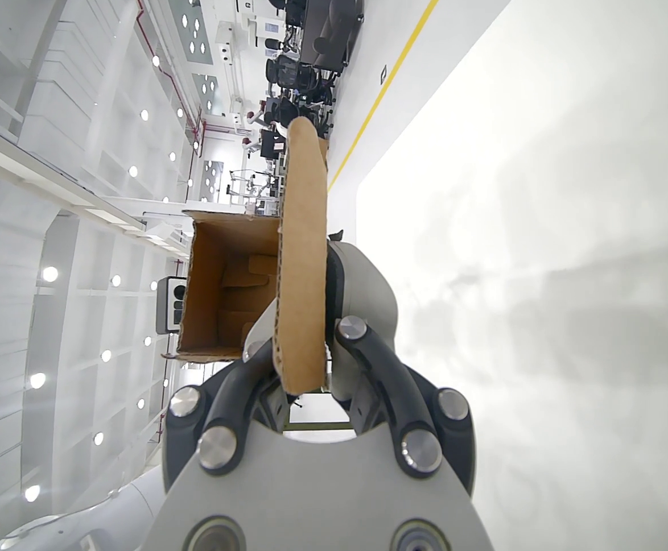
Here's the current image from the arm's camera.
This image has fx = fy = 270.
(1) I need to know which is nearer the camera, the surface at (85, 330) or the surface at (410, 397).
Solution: The surface at (410, 397)
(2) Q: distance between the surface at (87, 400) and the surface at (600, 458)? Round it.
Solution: Roughly 5.8 m
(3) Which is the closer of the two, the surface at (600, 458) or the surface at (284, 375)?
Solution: The surface at (284, 375)
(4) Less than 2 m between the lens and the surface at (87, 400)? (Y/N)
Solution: N
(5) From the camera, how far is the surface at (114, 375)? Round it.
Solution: Roughly 4.5 m
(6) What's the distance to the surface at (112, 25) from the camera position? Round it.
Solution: Roughly 3.4 m
